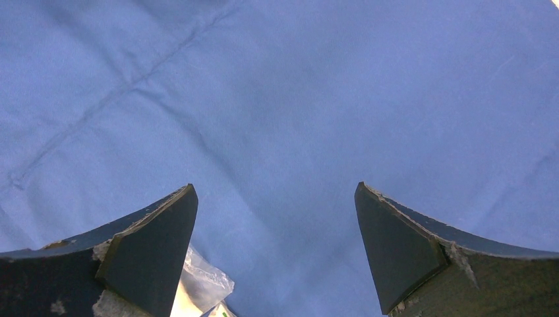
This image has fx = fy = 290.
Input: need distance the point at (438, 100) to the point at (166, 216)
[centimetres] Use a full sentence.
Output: Measured in 3D, the distance from the point at (438, 100) to the point at (166, 216) is 29.3 centimeters.
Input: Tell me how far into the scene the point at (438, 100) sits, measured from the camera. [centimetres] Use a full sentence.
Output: From where the picture was taken, the point at (438, 100) is about 29.5 centimeters away.
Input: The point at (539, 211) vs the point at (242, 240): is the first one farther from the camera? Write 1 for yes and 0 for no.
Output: 1
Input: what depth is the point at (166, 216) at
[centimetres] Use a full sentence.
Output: The point at (166, 216) sits 10.9 centimeters from the camera.
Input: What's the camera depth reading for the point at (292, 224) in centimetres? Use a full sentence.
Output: From the lens, the point at (292, 224) is about 26.6 centimeters away.
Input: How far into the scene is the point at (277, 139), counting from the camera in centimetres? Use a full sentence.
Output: As far as I can tell, the point at (277, 139) is 27.1 centimeters from the camera.
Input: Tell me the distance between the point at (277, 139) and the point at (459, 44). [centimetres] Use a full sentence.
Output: Between the point at (277, 139) and the point at (459, 44), the distance is 22.4 centimeters.
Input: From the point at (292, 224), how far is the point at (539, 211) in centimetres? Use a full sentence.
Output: The straight-line distance between the point at (292, 224) and the point at (539, 211) is 26.5 centimeters.
